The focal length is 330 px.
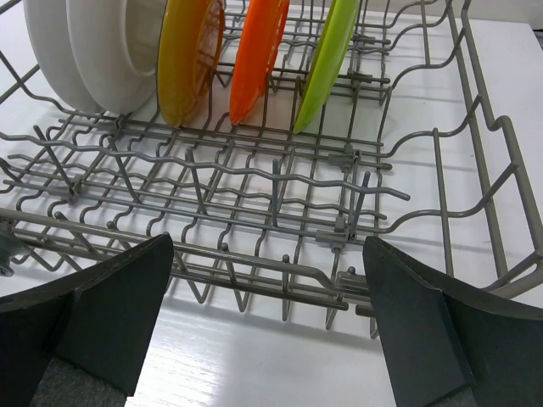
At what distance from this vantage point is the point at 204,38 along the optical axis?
10.81 inches

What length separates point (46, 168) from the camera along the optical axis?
30.9 centimetres

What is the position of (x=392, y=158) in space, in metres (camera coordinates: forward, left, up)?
(0.312, -0.107, 0.040)

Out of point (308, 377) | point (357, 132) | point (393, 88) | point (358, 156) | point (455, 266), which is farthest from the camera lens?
point (393, 88)

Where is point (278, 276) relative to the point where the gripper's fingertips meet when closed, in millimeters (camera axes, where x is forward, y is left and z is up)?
(92, -6, -36)

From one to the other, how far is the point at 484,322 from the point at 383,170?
25.5 cm

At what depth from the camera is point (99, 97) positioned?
11.06 inches

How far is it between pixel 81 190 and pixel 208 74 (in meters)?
0.157

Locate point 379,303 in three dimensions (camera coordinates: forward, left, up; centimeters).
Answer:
(12.5, -3.8, -3.9)

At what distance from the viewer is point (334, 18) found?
0.226 meters

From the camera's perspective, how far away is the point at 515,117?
1.144 feet

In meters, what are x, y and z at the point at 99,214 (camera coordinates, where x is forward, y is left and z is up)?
(0.276, 0.150, -0.011)

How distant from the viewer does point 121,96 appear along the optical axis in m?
0.303

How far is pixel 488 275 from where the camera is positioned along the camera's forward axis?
0.244m

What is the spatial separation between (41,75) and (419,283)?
48.6 cm

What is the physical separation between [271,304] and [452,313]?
6.73 inches

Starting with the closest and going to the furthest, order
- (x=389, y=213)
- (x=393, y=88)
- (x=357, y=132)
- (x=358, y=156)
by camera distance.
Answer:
1. (x=389, y=213)
2. (x=358, y=156)
3. (x=357, y=132)
4. (x=393, y=88)

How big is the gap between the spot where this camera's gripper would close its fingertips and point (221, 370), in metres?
0.109

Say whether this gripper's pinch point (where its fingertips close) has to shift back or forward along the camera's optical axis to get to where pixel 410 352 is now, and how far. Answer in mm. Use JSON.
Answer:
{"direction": "back", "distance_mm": 53}

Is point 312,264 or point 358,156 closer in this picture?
point 312,264

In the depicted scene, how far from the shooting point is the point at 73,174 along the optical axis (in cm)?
30.5

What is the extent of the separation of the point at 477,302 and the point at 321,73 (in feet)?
0.664

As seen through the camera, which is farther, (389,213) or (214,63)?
(214,63)

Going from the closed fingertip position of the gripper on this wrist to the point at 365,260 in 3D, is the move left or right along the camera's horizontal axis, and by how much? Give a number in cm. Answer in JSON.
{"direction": "right", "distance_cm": 4.4}

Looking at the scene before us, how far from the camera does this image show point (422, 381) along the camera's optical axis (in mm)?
87

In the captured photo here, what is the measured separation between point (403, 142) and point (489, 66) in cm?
19.2

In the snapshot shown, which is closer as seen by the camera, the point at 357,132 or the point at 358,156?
the point at 358,156
